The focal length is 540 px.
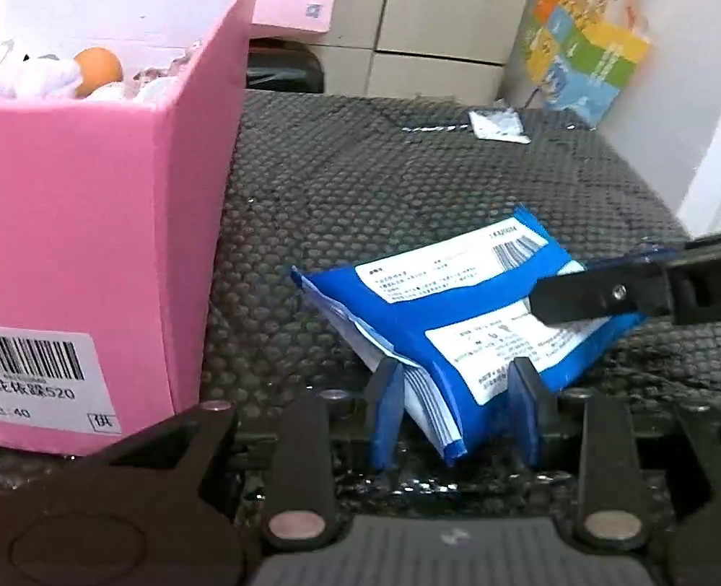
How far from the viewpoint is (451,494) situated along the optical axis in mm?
158

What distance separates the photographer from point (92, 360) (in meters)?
0.114

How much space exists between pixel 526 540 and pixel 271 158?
0.944 feet

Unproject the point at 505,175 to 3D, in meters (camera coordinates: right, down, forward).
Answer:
(0.092, -0.075, 0.330)

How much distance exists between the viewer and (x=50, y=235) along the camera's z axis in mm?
92

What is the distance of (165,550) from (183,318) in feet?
0.272

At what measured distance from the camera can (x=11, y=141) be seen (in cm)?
7.9

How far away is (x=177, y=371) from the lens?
0.123 m

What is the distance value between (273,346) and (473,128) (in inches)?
9.99

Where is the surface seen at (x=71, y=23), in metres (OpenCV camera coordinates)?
(-0.209, -0.175, 0.299)

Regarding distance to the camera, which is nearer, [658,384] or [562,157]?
[658,384]

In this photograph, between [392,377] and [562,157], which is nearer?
[392,377]

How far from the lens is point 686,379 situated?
0.205 metres

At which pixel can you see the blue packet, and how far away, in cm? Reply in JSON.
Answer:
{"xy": [445, 318], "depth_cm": 17.9}

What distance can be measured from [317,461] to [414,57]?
1.186 metres

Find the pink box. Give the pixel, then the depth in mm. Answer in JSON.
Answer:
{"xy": [48, 246], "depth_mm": 93}

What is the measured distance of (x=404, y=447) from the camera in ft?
0.556

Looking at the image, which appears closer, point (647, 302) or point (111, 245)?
point (111, 245)

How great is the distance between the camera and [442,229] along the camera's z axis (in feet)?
0.904
